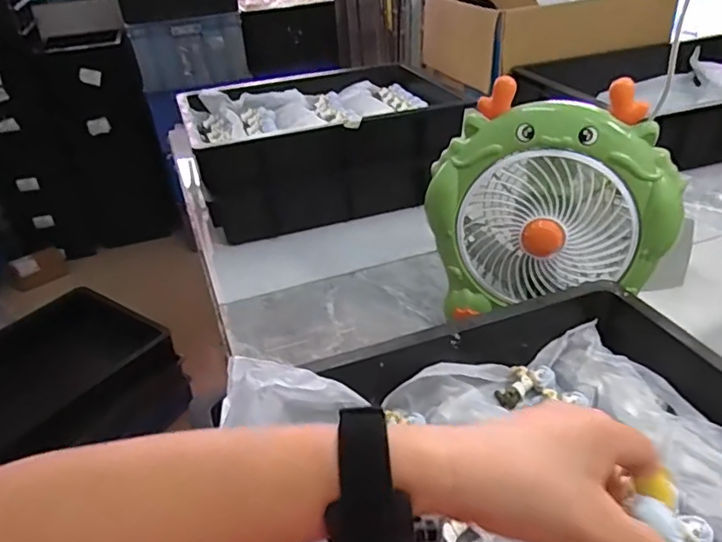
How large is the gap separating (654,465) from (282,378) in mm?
280

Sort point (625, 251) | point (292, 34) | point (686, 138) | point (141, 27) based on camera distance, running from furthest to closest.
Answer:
point (292, 34)
point (141, 27)
point (686, 138)
point (625, 251)

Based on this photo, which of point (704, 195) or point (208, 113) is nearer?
point (704, 195)

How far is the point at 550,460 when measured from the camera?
0.232 meters

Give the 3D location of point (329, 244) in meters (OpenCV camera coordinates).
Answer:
(-0.051, -0.042, 0.896)

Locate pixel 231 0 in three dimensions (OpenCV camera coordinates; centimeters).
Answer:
(-48.5, -100.9, 211.2)

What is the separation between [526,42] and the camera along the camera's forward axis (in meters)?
1.199

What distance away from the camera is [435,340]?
1.740 feet

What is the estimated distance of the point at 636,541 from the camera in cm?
23.3

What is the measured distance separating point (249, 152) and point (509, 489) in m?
0.669

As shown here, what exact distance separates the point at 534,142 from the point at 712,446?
1.026 feet

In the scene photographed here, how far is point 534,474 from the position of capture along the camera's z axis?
22.9 centimetres

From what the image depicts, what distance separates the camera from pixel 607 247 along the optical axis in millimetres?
584

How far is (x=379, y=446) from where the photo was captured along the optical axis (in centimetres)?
22.7

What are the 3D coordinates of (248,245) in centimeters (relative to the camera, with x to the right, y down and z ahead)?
(-17.8, -4.1, 89.6)

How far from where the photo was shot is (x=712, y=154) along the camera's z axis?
1.006 meters

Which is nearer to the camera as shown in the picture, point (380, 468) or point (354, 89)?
point (380, 468)

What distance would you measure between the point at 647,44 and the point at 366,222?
0.836m

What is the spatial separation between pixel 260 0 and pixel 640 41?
5.040 ft

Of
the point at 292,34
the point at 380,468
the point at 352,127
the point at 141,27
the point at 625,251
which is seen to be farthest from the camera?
the point at 292,34

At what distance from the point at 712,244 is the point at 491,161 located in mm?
418

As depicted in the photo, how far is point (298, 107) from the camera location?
3.328 ft

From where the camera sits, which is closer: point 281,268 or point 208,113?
point 281,268
